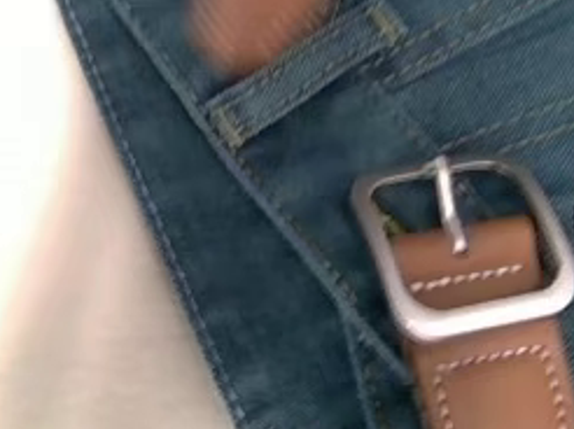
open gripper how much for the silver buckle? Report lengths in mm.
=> 38mm.
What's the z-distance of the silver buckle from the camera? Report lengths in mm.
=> 173mm.
